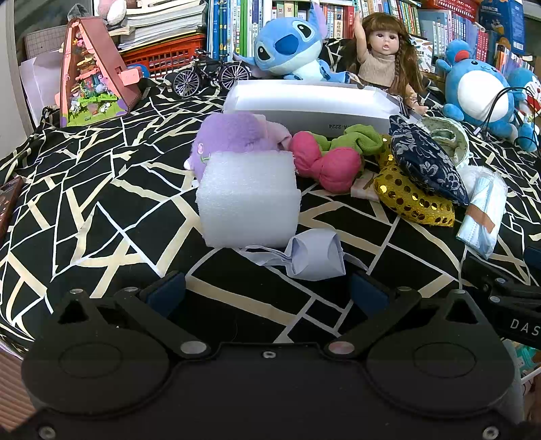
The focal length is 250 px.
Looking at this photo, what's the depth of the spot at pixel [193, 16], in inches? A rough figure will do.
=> 17 inches
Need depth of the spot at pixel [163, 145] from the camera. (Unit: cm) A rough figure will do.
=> 30 centimeters
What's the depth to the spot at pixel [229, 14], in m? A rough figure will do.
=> 0.45 meters
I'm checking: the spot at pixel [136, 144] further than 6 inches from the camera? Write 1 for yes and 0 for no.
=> 1
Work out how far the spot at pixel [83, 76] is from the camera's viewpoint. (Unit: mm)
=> 365 millimeters
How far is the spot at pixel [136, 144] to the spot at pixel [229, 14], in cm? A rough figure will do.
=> 40 centimeters
